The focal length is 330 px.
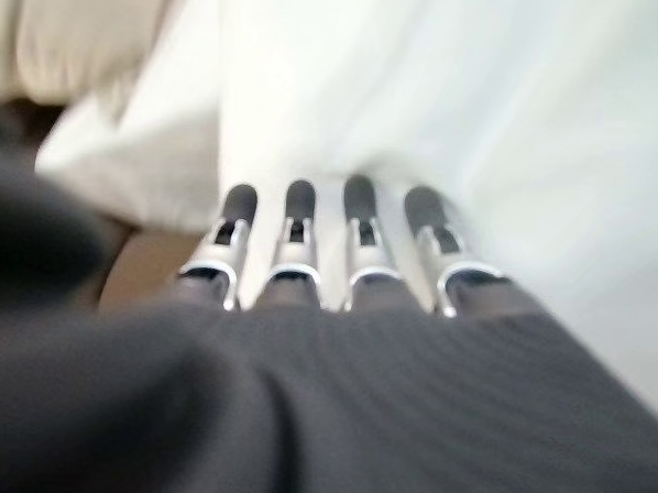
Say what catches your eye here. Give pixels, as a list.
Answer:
- cloth [465,109]

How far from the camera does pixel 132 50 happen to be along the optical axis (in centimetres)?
29.5

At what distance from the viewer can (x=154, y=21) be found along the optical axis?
292mm

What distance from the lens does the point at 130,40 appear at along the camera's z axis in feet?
0.961

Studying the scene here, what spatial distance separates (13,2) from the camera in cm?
28.0
